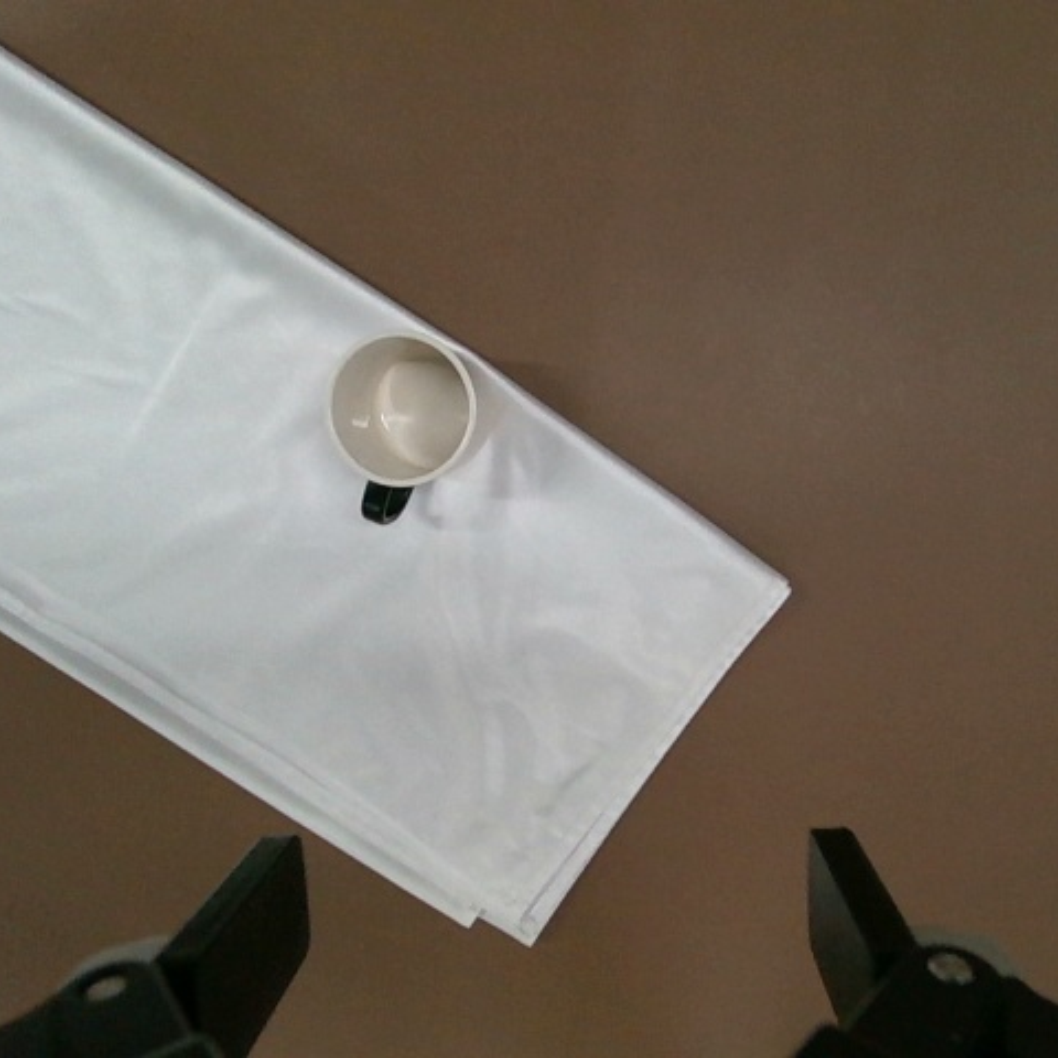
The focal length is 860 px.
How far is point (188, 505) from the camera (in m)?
0.610
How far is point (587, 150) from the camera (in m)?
0.579
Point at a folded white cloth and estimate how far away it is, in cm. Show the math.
Location: (168, 444)
Endpoints: (92, 689), (357, 282)
Size in pixels = sqrt((357 - 92)^2 + (689 - 282)^2) = 486 px
True size ≈ 35.3 cm
Distance from the camera = focal length * true size / size in pixels = 860 * 35.3 / 486 = 62.5 cm
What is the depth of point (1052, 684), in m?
0.609
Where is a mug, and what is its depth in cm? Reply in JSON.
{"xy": [404, 408], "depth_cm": 59.7}
